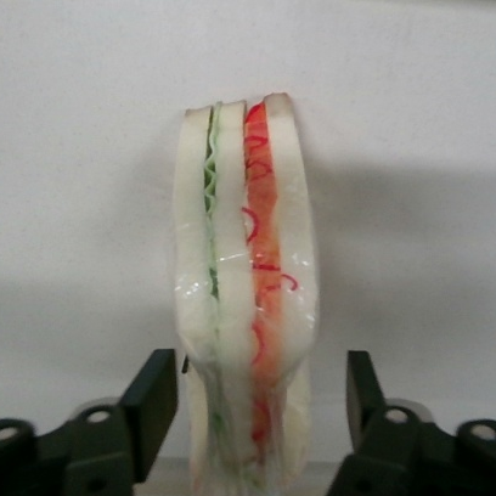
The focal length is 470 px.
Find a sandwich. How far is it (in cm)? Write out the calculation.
Position in the image: (247, 285)
Opposite edges: (177, 303), (319, 296)
Apparent size = √((319 - 177)² + (303 - 296)²) = 142 px
Physical size ≈ 4.7 cm
Depth = focal length × physical size / apparent size = 470 × 4.7 / 142 = 15.6 cm
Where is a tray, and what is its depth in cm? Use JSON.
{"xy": [490, 164], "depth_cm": 21.9}
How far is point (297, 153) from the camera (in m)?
0.185
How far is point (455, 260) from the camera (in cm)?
23.2
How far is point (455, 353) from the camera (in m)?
0.246
